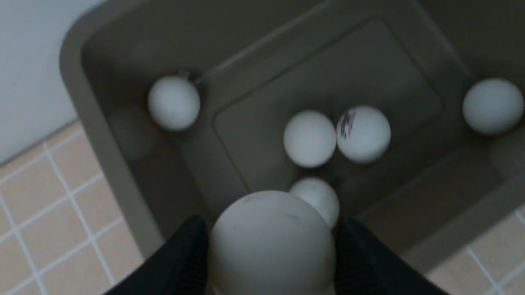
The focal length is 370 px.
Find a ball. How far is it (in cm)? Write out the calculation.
Position in the image: (493, 103)
Edge pixels: (493, 78), (493, 135)
Apparent size = 135 - 78 = 57 px
Real size ≈ 4.2 cm
Distance from the camera = focal length · real size / apparent size = 370 · 4.2 / 57 = 27.3 cm
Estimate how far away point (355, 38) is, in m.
0.32
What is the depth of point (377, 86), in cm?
30.9
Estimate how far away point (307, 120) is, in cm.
26.6
